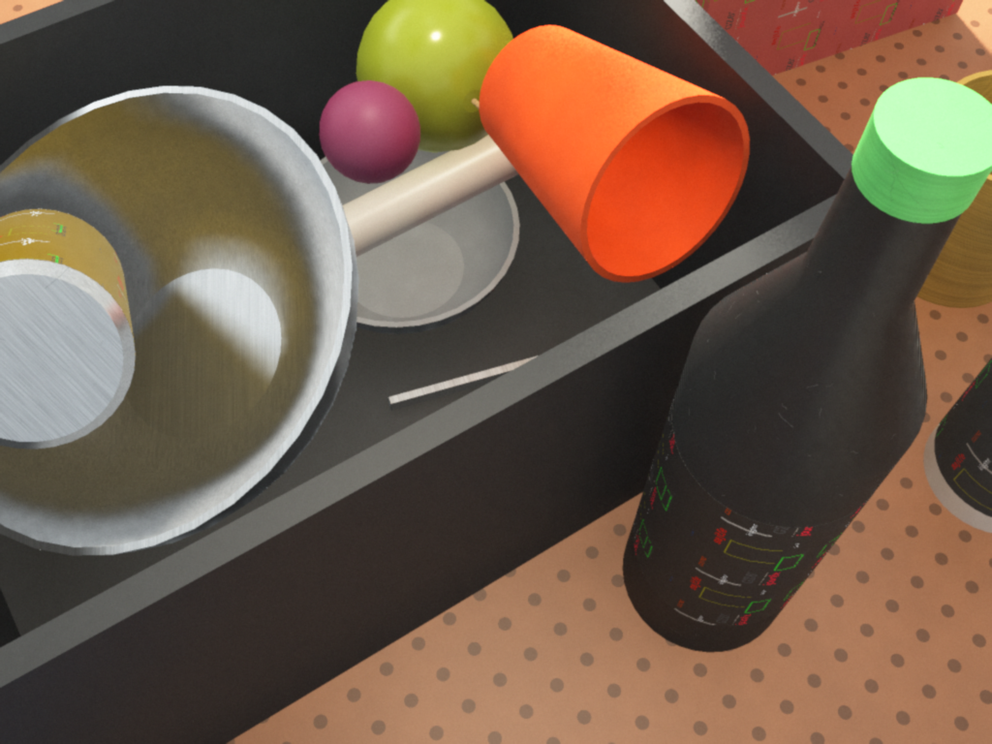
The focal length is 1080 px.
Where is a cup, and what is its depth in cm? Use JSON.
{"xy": [579, 127], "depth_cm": 40.3}
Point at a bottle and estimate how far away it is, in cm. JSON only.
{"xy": [805, 384], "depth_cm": 31.0}
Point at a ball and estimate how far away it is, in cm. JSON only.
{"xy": [369, 132], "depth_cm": 44.0}
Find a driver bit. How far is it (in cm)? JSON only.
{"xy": [451, 386], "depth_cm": 54.6}
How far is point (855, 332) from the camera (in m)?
0.30
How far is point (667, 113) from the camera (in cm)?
45.2
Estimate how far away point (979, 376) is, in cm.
48.6
